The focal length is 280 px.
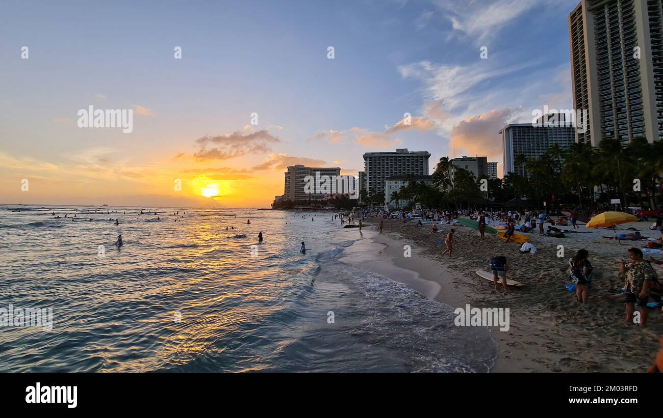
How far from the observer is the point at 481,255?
55.3ft

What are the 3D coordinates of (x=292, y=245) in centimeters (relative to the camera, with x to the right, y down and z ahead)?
(-426, 406, 3059)

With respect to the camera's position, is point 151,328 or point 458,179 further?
point 458,179

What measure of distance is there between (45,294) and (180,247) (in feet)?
55.0

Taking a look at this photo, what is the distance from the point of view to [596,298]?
8.12 meters

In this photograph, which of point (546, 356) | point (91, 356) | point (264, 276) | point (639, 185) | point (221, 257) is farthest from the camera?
point (639, 185)

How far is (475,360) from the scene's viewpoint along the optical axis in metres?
5.97

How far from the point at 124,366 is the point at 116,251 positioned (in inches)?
905

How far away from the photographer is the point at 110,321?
918 cm

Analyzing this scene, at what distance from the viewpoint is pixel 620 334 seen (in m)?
6.15

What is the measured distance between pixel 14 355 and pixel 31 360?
0.67 meters

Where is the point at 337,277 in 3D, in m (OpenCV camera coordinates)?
(0.33, 3.84, 15.43)

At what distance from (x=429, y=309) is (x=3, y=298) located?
16955 mm

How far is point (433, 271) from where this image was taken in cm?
1550

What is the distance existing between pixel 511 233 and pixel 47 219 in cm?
9585

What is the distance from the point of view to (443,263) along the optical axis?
667 inches

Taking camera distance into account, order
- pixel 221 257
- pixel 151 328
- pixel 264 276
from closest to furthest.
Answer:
pixel 151 328 → pixel 264 276 → pixel 221 257

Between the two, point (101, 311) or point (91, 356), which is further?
point (101, 311)

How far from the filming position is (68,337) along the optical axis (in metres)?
7.96

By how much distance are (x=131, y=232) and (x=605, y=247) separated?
53.3 m

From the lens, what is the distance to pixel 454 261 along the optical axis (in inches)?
667

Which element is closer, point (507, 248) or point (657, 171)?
point (507, 248)

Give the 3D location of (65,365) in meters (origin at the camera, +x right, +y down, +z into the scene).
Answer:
(-6.28, 3.70, 6.54)
